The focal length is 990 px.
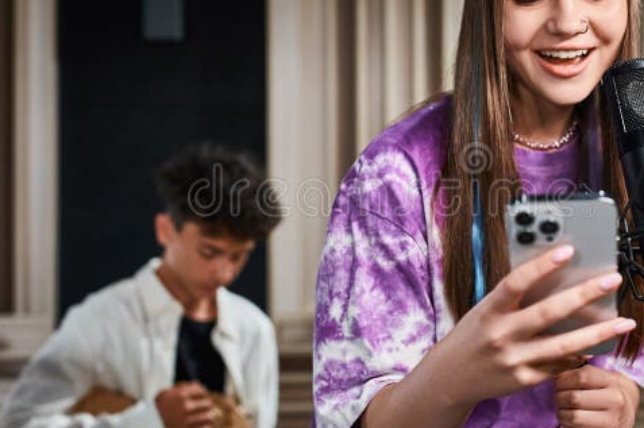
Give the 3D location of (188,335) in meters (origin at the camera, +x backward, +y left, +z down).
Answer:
(-3.36, 0.44, 0.41)

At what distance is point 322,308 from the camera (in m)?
1.01

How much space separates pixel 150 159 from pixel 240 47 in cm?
50

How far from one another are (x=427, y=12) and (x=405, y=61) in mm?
191

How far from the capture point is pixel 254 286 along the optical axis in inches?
137

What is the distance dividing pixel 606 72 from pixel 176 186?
2.59 m

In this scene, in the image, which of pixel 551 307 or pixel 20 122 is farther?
pixel 20 122

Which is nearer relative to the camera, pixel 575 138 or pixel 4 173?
pixel 575 138

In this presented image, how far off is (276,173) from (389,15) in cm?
69

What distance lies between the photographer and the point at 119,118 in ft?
11.4

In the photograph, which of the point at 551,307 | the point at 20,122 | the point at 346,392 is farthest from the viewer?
the point at 20,122

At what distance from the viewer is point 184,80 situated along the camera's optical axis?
137 inches

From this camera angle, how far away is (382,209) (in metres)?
1.00

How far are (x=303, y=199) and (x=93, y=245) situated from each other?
732mm

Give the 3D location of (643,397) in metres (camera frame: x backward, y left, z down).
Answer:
(-3.51, -1.15, 0.66)

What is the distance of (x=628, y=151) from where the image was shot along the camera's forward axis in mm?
922

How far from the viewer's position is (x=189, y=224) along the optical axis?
3420mm

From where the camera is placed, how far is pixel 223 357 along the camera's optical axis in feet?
11.1

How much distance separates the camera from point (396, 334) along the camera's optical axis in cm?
97

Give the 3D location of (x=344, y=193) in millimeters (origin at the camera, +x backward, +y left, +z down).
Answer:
(-1044, -24, -21)

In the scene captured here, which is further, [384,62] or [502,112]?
[384,62]

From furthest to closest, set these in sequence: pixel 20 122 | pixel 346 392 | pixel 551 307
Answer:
pixel 20 122 > pixel 346 392 > pixel 551 307

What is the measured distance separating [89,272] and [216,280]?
439mm
